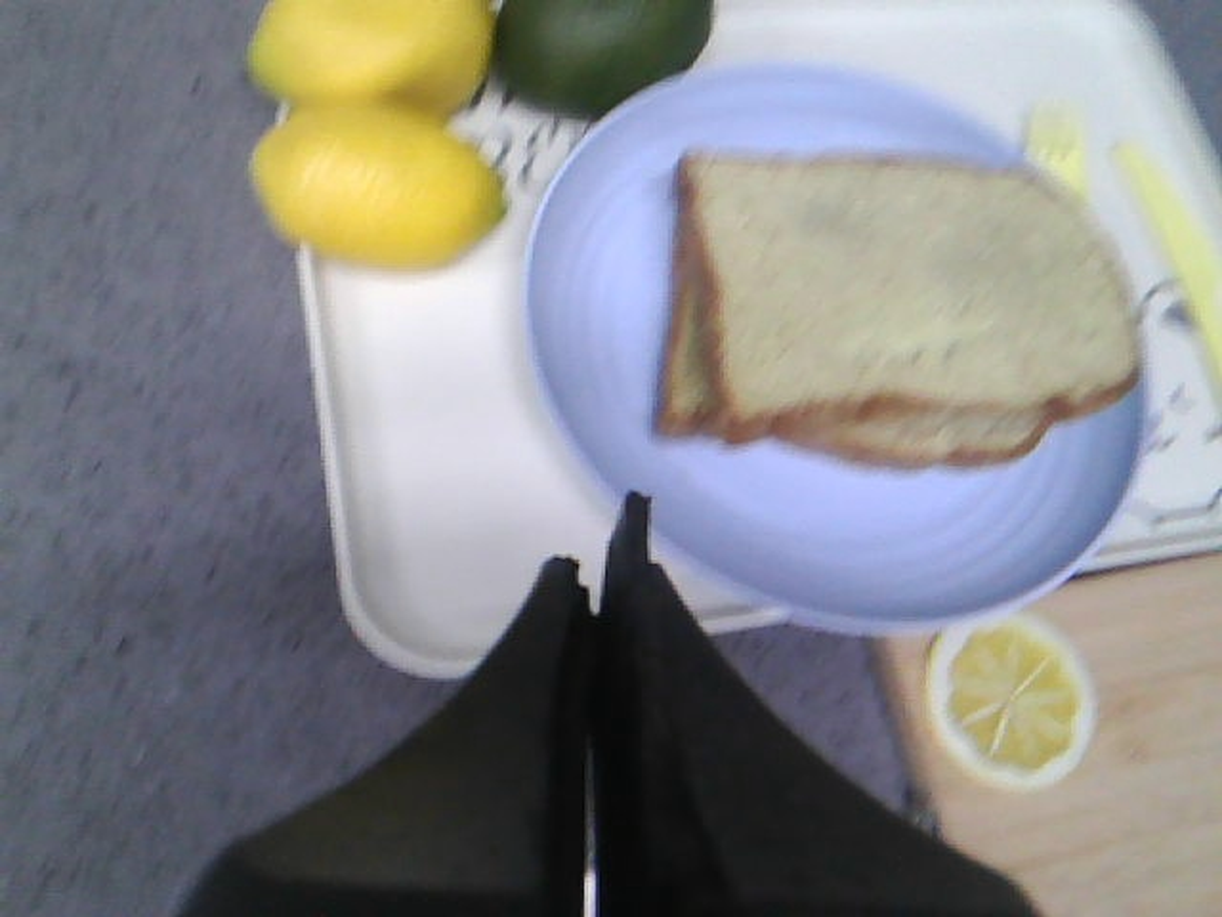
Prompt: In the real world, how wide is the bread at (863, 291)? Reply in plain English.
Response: The bread at (863, 291) is approximately 14.7 centimetres in width.

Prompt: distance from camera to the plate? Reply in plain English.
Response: The range from the camera to the plate is 32.0 centimetres.

